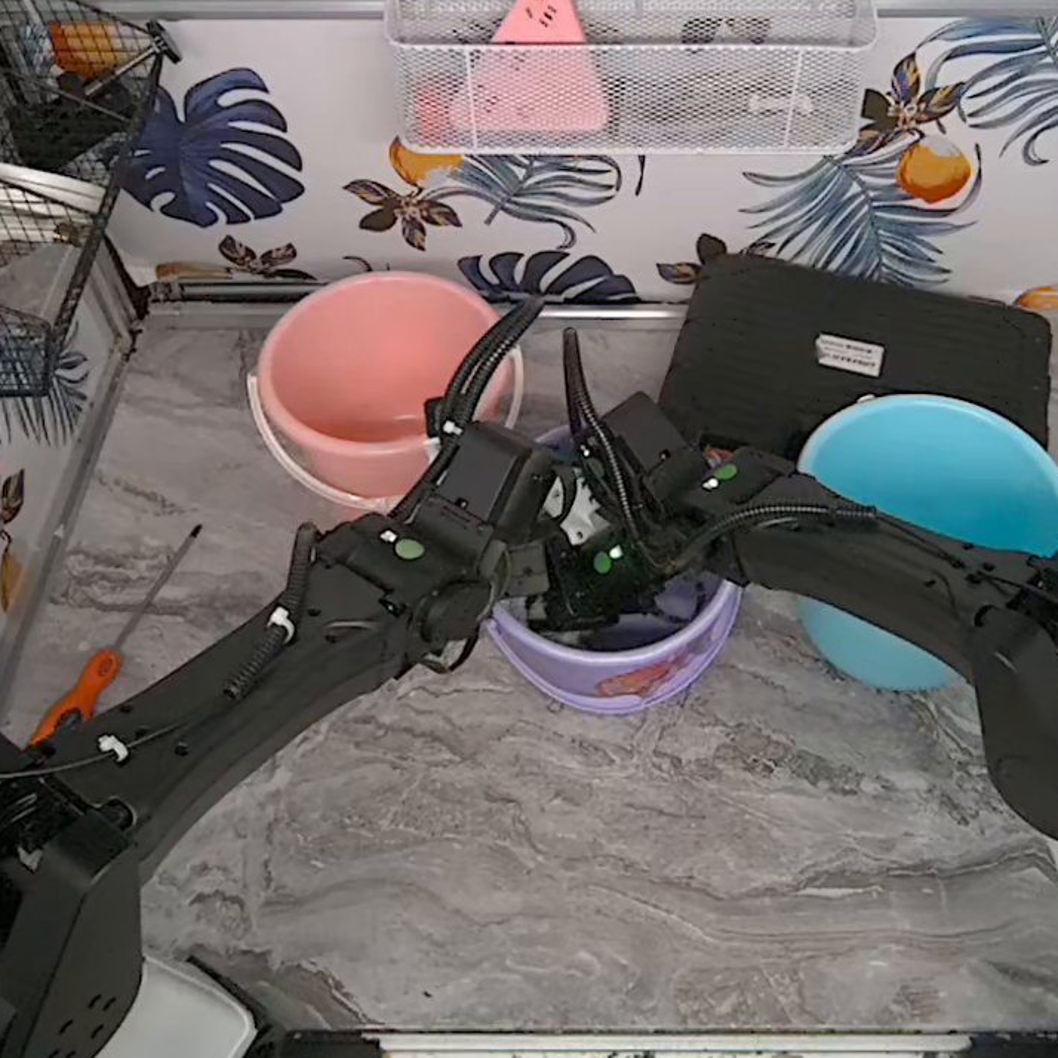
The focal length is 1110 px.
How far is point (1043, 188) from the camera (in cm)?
113.9
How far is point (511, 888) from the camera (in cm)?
85.5
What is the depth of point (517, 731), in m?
0.935
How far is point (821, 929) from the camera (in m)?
0.837
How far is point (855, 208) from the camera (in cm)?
116.3
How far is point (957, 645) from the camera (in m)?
0.553
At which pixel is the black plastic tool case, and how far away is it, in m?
(778, 348), 1.114 m
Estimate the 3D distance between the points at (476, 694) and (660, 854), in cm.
20.5
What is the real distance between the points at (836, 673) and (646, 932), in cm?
27.4
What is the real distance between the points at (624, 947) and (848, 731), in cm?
25.9
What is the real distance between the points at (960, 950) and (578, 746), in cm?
32.9
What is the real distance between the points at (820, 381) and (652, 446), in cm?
39.8
